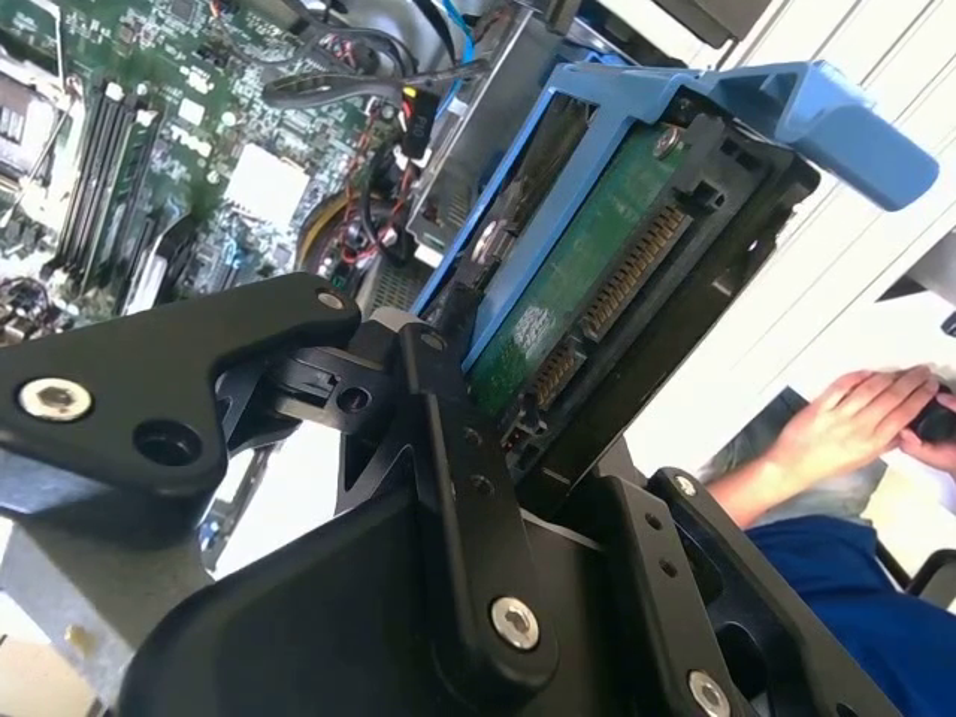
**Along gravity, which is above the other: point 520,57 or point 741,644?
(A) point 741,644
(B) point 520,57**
A

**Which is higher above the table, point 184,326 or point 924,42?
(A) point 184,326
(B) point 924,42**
A

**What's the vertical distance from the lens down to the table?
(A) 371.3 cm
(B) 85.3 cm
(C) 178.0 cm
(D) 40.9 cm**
D

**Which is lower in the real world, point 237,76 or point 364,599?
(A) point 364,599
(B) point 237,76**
B

